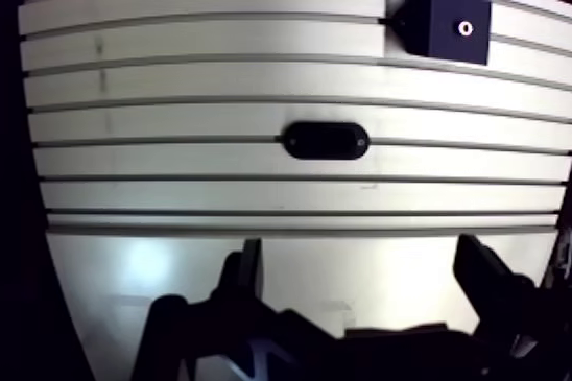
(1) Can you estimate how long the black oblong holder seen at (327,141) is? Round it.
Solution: 4 inches
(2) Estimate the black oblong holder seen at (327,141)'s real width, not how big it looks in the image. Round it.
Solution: 2 inches
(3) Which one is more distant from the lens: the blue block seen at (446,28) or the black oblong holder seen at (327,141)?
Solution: the black oblong holder
